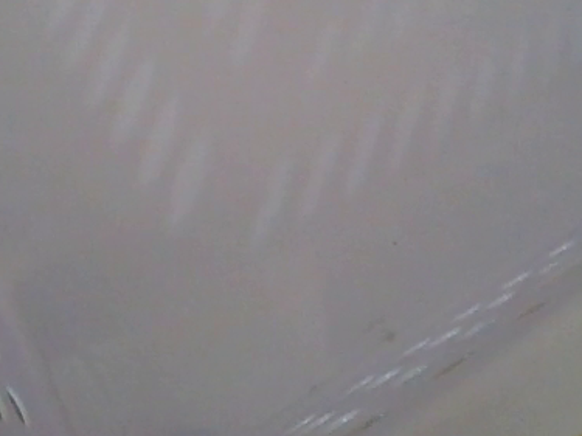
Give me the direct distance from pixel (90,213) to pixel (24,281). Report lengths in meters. 0.024 metres
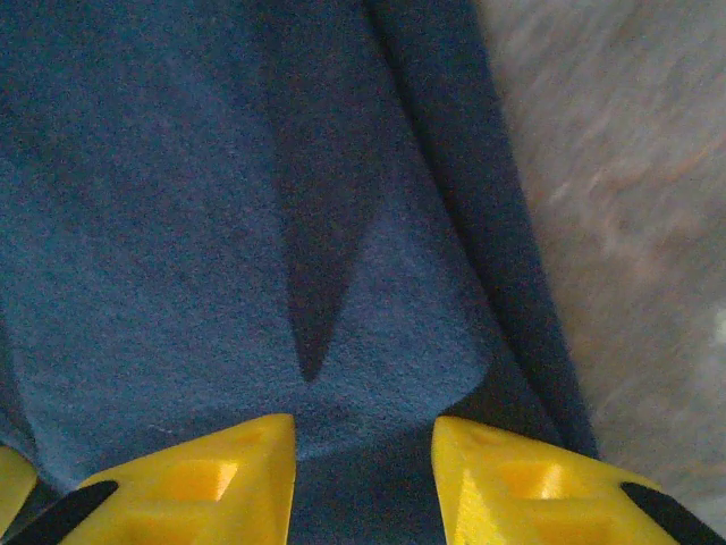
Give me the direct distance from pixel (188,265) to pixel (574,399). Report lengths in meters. 0.083 metres
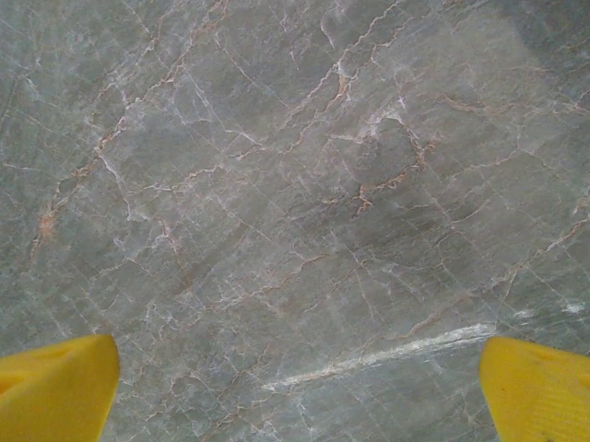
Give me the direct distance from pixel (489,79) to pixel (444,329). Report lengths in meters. 0.114 metres
